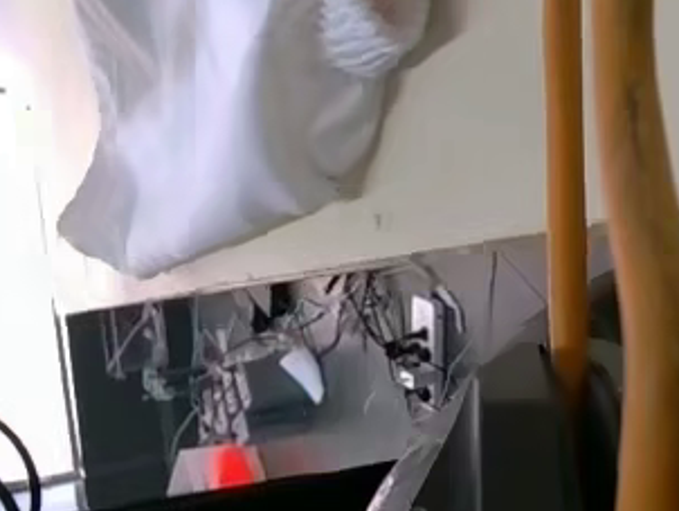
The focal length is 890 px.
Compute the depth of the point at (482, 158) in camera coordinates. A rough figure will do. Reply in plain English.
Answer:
The photo places the point at (482, 158) at a depth of 19 cm.
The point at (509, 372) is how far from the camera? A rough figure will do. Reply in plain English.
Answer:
The point at (509, 372) sits 8 cm from the camera.
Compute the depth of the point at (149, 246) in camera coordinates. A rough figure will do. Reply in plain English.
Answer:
The z-distance from the camera to the point at (149, 246) is 39 cm.
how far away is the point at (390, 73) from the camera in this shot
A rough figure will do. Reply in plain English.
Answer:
The camera sees the point at (390, 73) at a depth of 22 cm.
